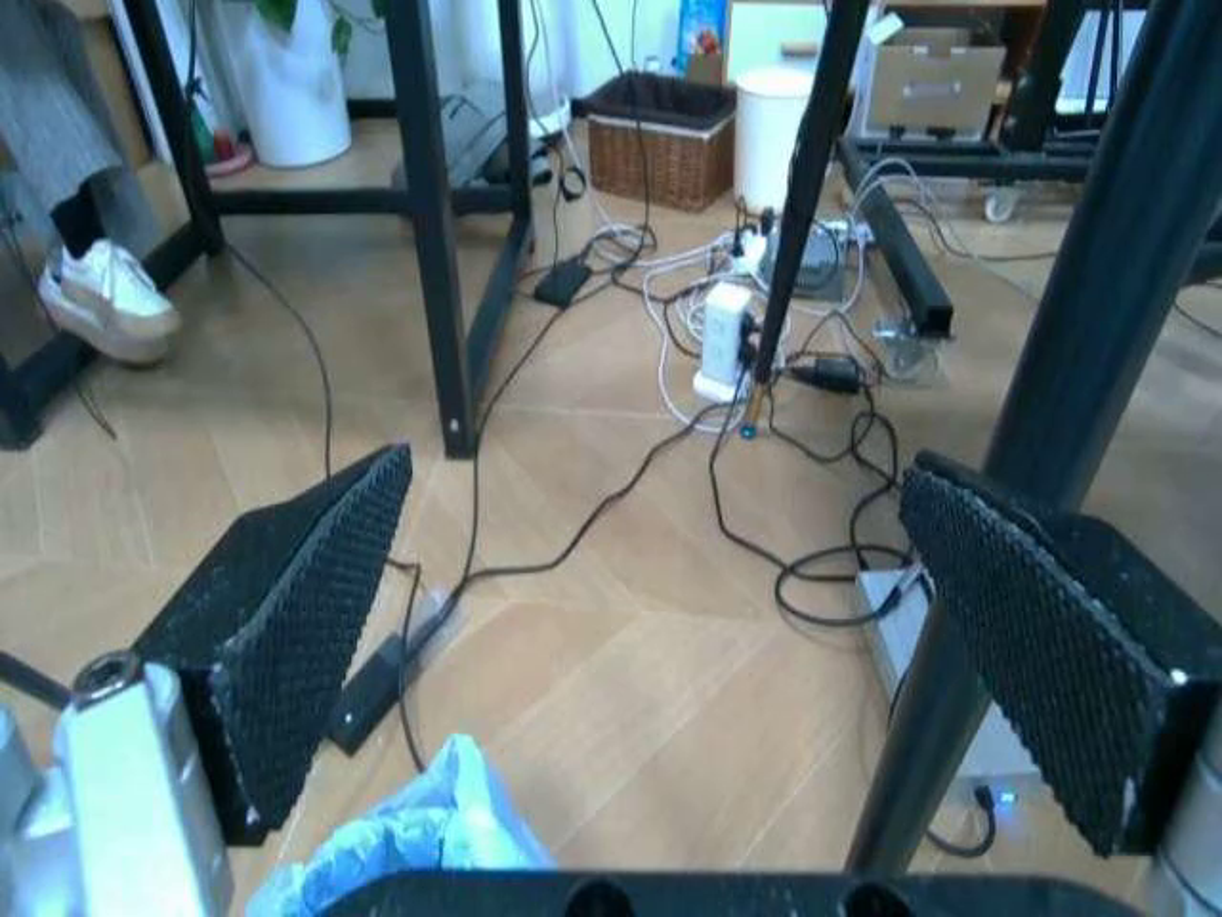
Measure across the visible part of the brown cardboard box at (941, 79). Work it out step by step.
True size ≈ 35.6 cm
Opposite edges: (873, 77), (995, 82)
Size in the image = √((995 - 873)² + (82 - 77)²) = 122 px
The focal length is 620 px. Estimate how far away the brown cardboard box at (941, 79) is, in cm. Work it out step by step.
Distance from the camera = focal length × true size / size in the image = 620 × 35.6 / 122 = 180.9 cm
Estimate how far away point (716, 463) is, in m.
1.13
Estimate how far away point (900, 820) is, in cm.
41.5
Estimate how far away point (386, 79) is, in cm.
249.6
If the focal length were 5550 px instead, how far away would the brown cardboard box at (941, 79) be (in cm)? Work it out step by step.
Distance from the camera = focal length × true size / size in the image = 5550 × 35.6 / 122 = 1619.5 cm
